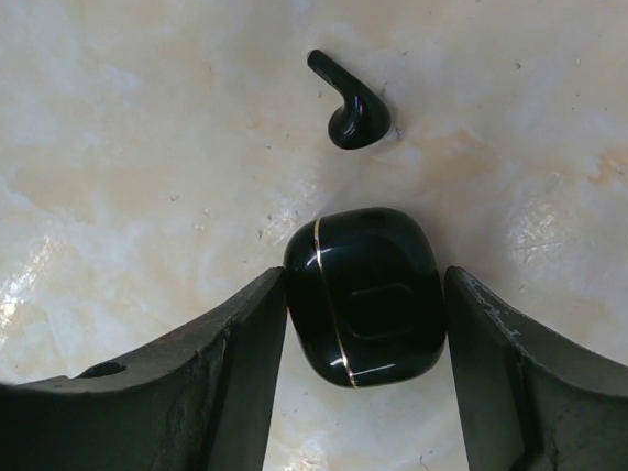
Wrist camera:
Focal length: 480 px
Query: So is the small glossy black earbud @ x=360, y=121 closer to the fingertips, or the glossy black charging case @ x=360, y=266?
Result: The glossy black charging case
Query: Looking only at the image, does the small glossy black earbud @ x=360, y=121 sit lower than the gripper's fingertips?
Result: No
